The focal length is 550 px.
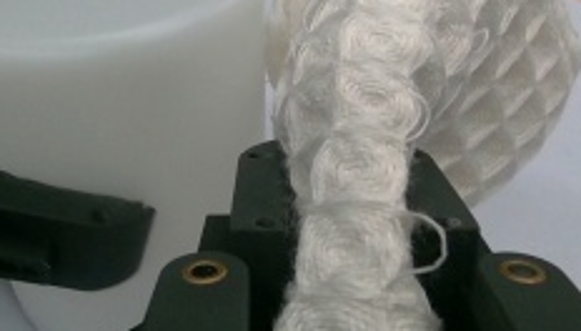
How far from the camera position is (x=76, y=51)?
0.116 metres

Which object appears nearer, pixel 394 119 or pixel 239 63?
pixel 394 119

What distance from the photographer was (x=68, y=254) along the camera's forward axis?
0.435 feet

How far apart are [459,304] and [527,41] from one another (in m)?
0.079

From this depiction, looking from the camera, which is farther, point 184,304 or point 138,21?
point 138,21

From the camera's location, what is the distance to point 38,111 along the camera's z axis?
122mm

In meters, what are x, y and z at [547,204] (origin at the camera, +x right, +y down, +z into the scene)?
(0.112, 0.017, 0.238)

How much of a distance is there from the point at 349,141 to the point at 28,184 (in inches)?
3.48

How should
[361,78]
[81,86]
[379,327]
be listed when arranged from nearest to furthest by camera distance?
[379,327]
[361,78]
[81,86]

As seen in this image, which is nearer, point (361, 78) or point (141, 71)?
point (361, 78)

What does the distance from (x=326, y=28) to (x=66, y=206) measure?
7.7 cm

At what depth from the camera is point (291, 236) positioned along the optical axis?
0.270 ft

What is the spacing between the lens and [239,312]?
0.213 feet

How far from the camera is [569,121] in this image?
0.921 ft

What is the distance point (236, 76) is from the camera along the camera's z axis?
144mm

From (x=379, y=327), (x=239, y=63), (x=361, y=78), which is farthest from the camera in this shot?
(x=239, y=63)

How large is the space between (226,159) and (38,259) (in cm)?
5.4

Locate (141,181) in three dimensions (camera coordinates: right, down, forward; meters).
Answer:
(-0.039, 0.004, 0.141)

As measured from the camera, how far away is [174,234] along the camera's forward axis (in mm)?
156

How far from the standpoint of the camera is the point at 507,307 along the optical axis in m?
0.066

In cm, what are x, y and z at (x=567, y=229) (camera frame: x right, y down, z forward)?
(11.6, 2.7, 22.8)

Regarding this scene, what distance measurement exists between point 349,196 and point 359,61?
2.4 centimetres

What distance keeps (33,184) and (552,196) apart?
0.210 meters
